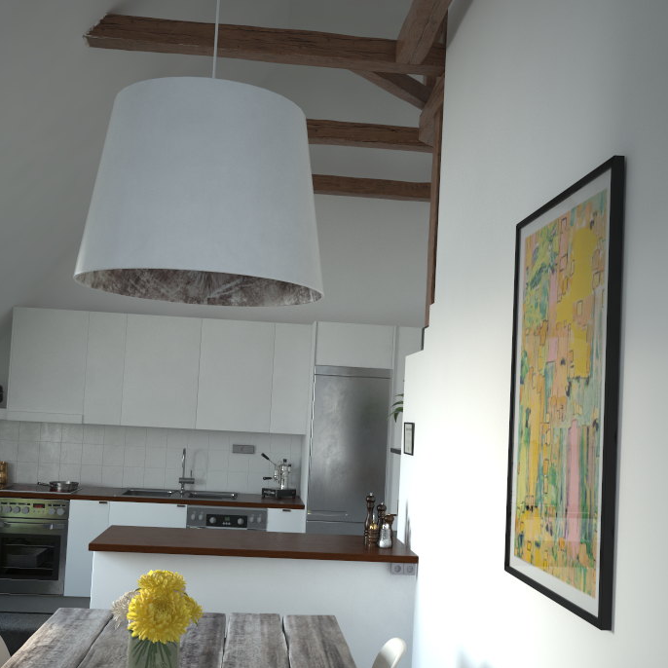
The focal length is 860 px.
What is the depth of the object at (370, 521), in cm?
483.5
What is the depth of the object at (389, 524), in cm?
478.2
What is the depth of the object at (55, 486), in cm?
698.9
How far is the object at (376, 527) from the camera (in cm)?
474.8
